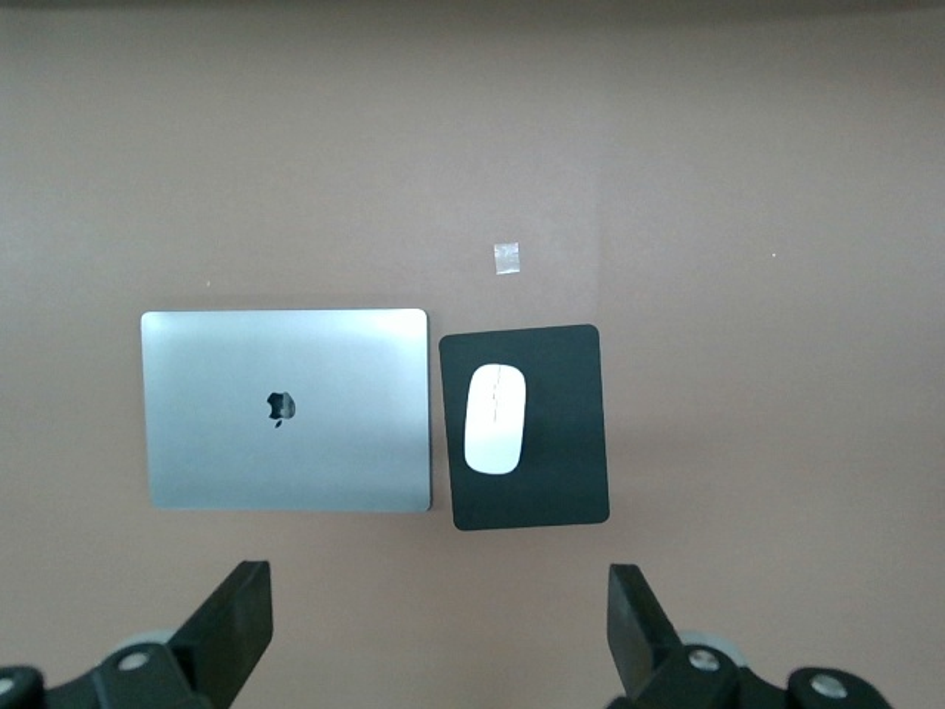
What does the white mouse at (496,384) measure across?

roughly 5.8 cm

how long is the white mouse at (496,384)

Roughly 11.1 cm.

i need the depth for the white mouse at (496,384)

57.7 cm, roughly.

